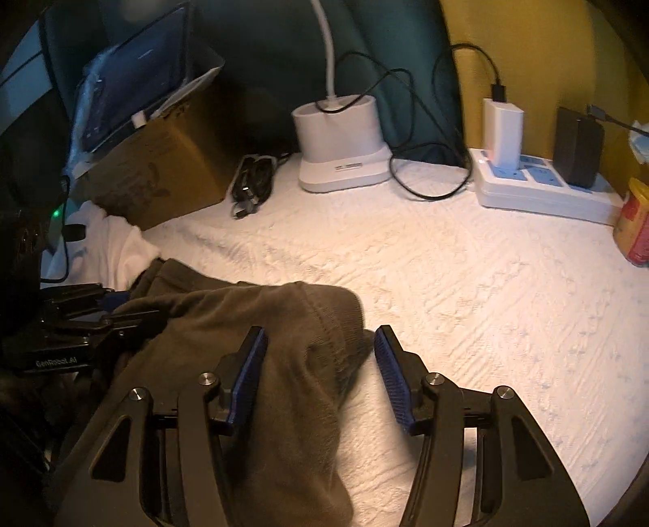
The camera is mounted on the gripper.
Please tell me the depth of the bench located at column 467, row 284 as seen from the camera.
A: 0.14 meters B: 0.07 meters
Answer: A
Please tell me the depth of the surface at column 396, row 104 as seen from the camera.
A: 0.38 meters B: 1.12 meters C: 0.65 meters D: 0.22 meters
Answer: D
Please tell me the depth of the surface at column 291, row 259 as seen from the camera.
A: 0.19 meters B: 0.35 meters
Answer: A
